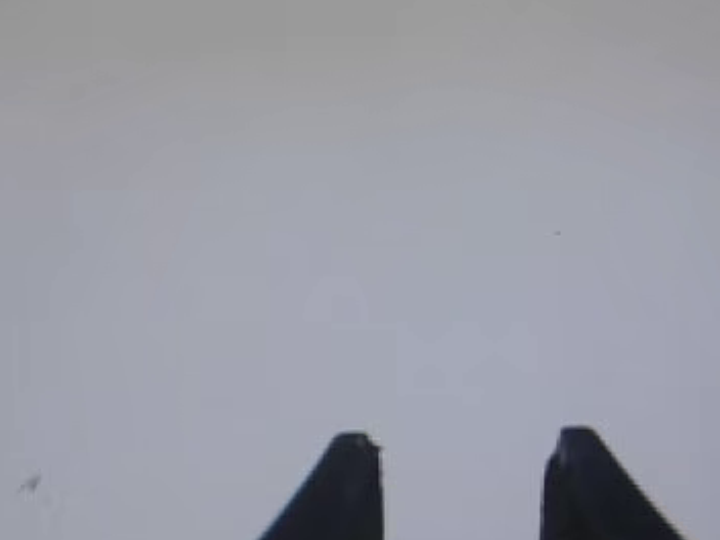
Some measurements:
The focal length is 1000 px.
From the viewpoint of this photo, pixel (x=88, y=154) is 18.4 in away.
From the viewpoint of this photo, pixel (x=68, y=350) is 15.8 in away.
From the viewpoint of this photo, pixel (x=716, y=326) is 15.4 in away.
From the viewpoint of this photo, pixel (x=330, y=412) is 14.9 in away.
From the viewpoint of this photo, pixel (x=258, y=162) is 18.1 in away.
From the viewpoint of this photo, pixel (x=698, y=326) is 15.4 in away.
